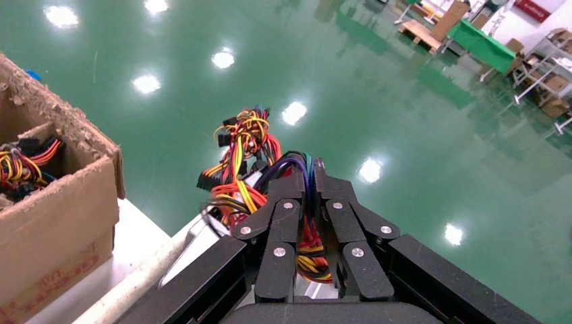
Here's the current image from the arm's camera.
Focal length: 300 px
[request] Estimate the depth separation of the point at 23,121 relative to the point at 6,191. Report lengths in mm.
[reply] approximately 88 mm
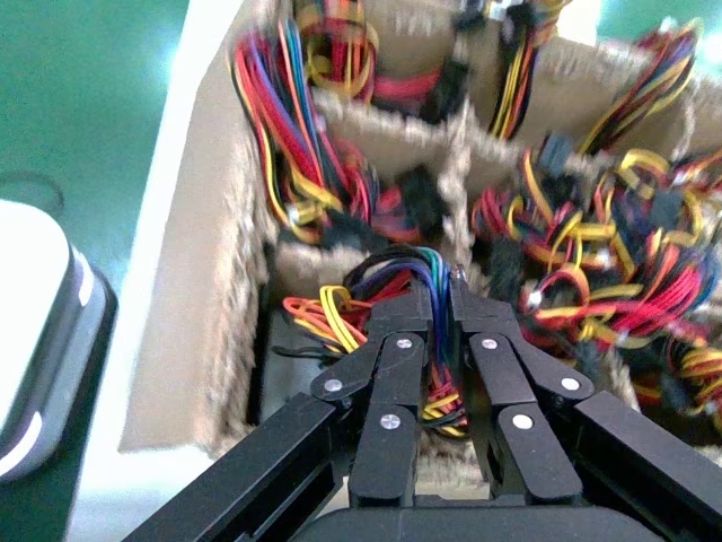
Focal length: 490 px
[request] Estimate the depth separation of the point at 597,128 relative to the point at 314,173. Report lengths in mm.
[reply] approximately 111 mm
